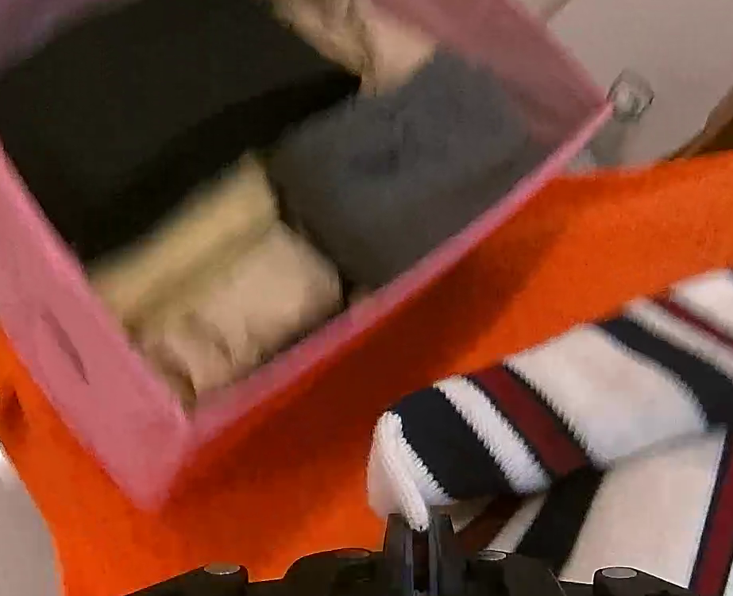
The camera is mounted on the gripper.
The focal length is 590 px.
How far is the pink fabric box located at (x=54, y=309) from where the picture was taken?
23.1 centimetres
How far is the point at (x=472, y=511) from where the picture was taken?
16.3 centimetres
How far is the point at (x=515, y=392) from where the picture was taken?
17.3 centimetres
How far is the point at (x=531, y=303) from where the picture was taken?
42.3 centimetres
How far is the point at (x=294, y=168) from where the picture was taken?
34.3 centimetres
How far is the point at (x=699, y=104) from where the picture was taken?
103.8 centimetres
